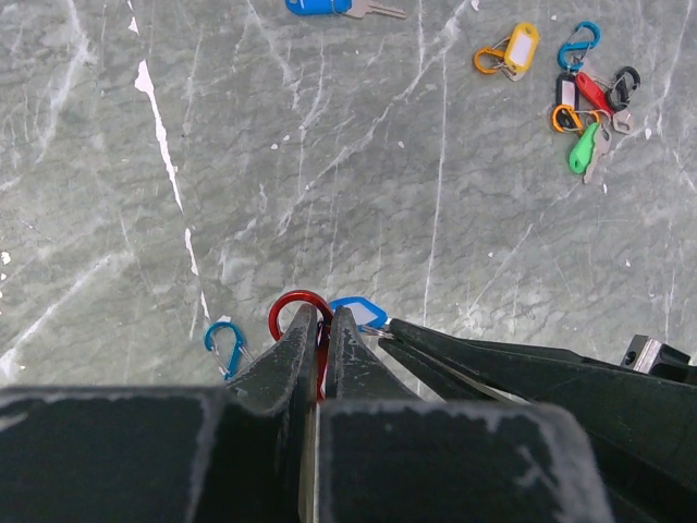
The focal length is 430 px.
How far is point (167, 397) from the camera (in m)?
0.035
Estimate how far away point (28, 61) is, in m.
0.257
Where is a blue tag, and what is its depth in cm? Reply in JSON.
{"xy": [368, 315], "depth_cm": 19.1}
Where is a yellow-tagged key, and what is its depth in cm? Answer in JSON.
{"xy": [524, 43], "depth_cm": 34.0}
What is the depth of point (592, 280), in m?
0.352
